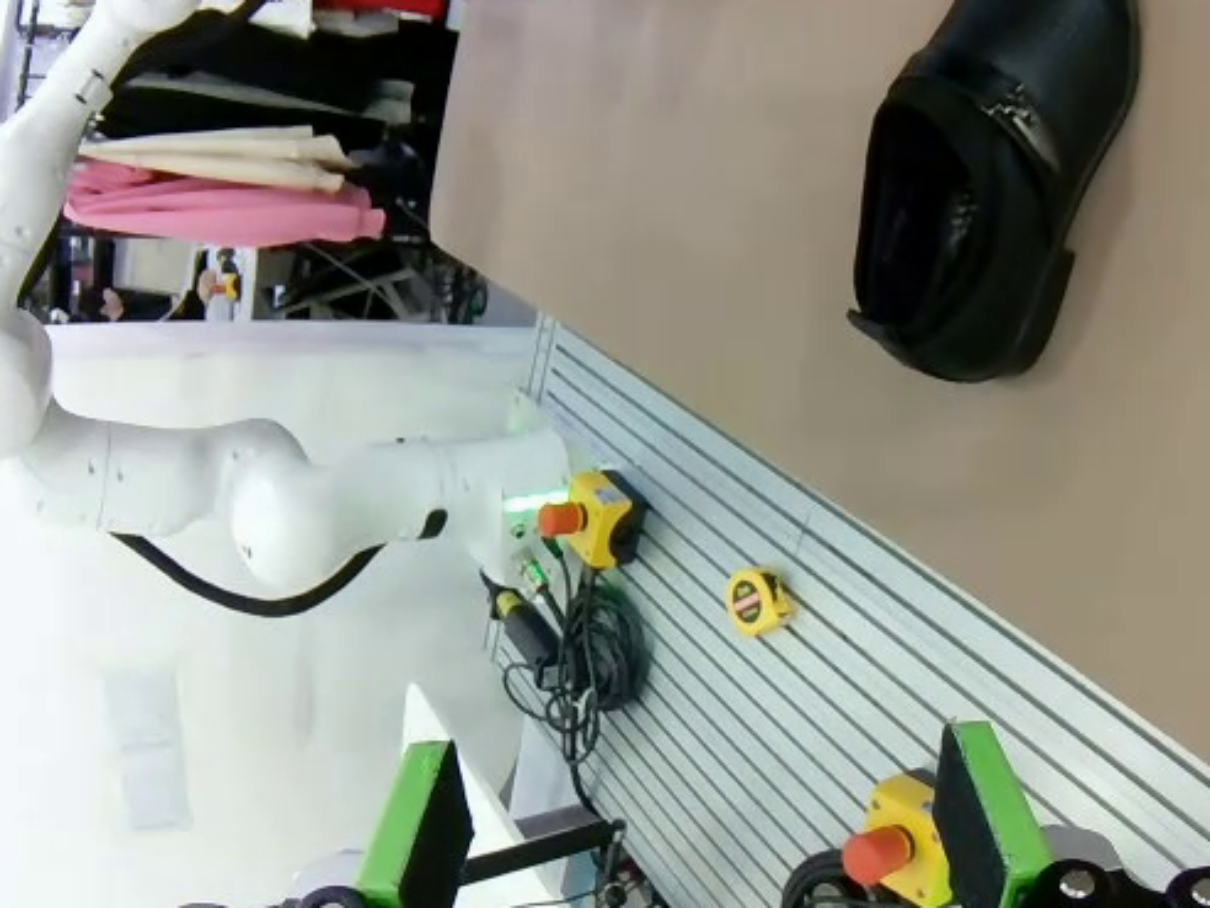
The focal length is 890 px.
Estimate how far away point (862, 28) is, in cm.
48.2
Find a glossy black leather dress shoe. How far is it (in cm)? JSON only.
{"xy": [999, 119], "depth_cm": 33.7}
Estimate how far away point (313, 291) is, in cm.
346.4
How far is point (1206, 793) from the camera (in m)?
0.473
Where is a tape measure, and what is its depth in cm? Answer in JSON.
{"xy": [761, 606], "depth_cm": 77.5}
